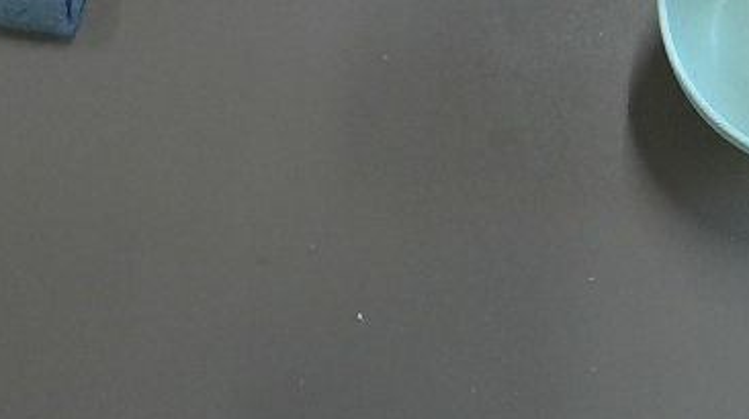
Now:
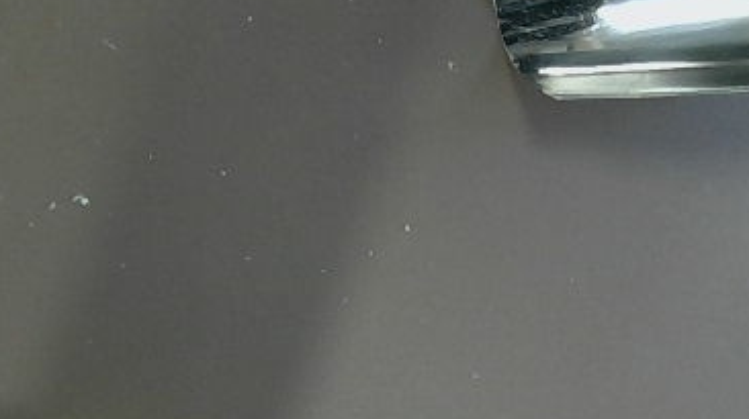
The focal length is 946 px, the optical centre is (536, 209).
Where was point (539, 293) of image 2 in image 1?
out of view
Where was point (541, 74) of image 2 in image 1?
out of view
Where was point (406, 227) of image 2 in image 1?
out of view
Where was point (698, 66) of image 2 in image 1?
out of view
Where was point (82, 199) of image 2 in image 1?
out of view
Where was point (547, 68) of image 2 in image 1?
out of view
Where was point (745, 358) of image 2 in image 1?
out of view
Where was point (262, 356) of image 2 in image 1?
out of view
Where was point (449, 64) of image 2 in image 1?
out of view
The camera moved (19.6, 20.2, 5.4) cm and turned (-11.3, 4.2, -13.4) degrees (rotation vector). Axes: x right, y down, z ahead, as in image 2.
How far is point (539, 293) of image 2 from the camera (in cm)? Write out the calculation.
Match in image 1: out of view, so can't triangulate
Estimated depth ≈ 35.8 cm
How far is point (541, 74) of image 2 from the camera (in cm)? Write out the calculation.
Match in image 1: out of view, so can't triangulate
Estimated depth ≈ 34.8 cm
